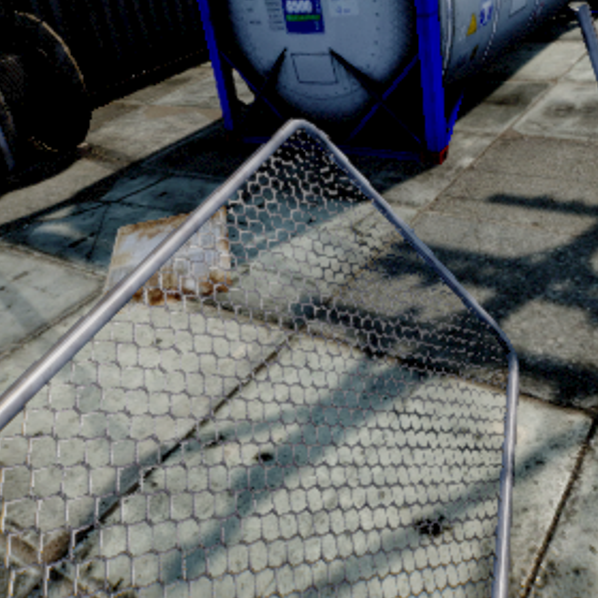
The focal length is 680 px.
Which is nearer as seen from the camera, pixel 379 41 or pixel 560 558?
pixel 560 558

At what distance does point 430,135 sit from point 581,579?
4.77 meters

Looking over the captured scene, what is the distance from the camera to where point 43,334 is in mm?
5412

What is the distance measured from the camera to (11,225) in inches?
289

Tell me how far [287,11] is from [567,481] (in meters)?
5.52

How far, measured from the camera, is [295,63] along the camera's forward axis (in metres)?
7.31

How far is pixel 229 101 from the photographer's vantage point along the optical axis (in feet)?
27.0

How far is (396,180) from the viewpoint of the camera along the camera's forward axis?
266 inches

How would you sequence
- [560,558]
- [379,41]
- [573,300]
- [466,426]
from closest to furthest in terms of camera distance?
[560,558]
[466,426]
[573,300]
[379,41]

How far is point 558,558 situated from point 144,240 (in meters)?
4.62

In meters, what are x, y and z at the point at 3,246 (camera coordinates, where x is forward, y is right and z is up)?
(6.91, -2.90, 0.56)

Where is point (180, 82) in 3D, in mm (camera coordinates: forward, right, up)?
(11509, -2003, 3764)

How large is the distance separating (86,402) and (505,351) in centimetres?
271

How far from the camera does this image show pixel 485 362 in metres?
4.27

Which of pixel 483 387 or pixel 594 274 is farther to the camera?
pixel 594 274

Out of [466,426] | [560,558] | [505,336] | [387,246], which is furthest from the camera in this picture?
[387,246]

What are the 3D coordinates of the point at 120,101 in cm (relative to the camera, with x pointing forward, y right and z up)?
(1101, -287, 326)

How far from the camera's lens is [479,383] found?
162 inches

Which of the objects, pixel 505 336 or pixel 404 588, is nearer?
pixel 404 588

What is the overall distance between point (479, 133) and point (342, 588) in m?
5.61

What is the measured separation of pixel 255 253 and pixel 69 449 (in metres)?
2.34

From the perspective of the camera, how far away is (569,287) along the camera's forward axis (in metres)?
4.76

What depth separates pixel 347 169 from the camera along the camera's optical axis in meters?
3.97
